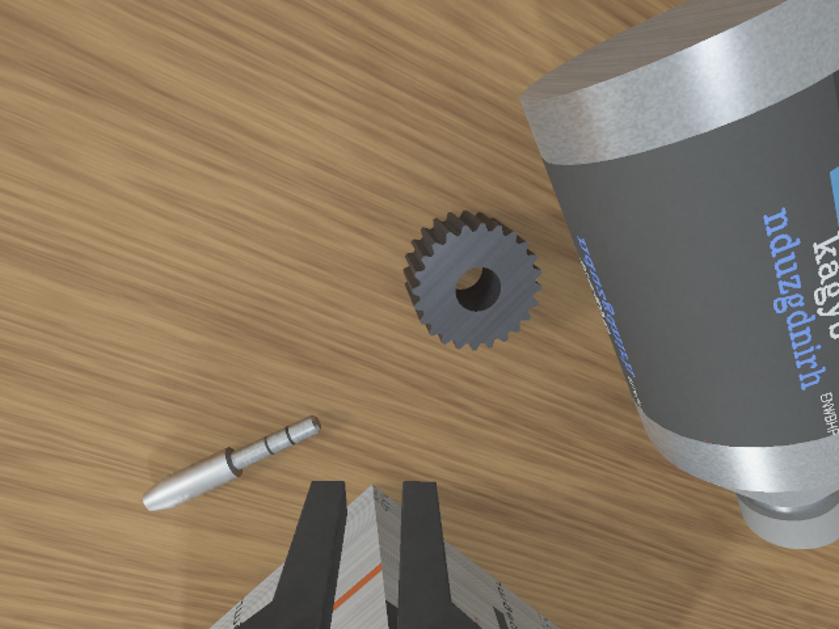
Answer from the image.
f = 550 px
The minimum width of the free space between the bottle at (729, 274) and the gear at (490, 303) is 1.0 cm.
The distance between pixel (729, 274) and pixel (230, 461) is 14.9 cm.
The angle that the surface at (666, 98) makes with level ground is 33 deg.
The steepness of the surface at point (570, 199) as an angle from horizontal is 85 deg.
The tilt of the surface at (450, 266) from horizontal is 0 deg.
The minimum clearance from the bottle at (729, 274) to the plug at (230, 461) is 9.3 cm.
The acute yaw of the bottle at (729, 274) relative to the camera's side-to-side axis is 64 deg.
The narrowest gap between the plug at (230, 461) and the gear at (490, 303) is 4.8 cm.
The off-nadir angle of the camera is 22 deg.
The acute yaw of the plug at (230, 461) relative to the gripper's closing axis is 24 deg.
